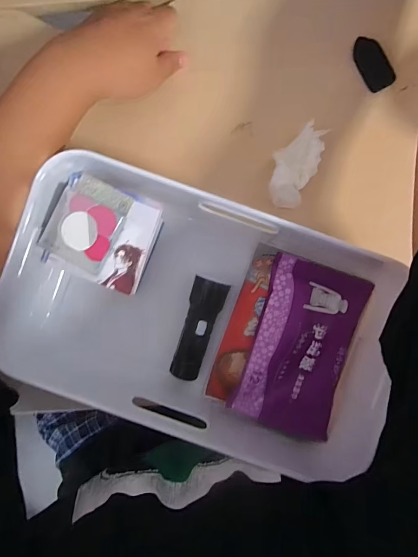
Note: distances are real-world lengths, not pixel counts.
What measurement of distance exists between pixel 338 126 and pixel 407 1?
0.136 metres

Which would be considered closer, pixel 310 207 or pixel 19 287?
pixel 19 287

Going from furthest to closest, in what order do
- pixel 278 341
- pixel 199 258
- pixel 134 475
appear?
pixel 199 258
pixel 278 341
pixel 134 475

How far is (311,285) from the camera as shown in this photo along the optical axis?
0.316 m

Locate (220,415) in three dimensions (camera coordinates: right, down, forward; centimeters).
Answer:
(1.1, 12.6, 32.3)

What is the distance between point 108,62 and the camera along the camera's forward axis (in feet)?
0.869

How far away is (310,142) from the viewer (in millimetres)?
311

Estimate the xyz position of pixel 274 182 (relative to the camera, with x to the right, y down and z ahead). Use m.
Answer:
(0.057, -0.084, 0.305)

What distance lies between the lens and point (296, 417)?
1.031 feet

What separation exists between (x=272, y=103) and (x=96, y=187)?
0.606ft

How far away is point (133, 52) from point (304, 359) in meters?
0.292

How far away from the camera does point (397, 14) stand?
33.6cm

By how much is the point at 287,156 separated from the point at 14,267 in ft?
0.809

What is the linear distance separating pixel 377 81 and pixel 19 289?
36.8cm

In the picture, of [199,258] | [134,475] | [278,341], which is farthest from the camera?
[199,258]

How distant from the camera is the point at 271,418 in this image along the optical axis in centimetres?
31.6

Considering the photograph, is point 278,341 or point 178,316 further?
point 178,316

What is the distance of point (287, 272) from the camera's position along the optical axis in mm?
317

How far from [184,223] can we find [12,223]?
0.475 ft

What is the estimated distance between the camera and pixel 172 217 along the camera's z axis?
331mm

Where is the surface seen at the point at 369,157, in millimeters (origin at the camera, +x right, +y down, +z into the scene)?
(150, -113, 327)

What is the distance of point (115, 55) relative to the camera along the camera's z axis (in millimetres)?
268
